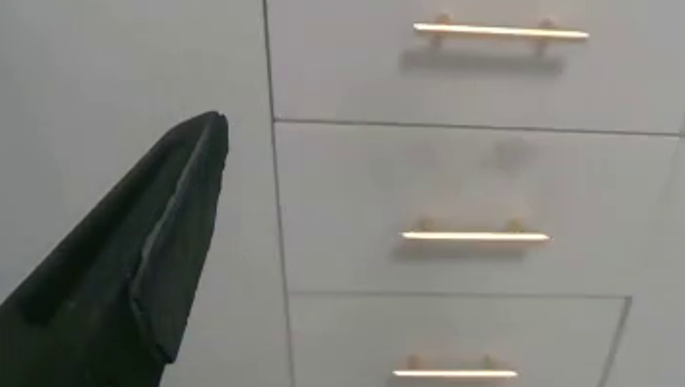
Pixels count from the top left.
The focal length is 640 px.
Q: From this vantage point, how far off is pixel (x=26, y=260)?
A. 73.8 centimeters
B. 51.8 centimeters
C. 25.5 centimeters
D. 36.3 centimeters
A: A
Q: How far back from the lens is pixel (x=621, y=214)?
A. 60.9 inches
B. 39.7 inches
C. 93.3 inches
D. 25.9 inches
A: D
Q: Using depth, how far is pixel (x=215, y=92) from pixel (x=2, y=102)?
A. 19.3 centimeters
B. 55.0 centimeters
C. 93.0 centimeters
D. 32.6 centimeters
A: A
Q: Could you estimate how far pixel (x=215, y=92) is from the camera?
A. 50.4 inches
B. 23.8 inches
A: B
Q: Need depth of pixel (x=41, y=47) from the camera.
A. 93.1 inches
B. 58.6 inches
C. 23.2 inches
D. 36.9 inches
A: C
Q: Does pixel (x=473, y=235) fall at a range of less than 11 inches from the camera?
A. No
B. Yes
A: A
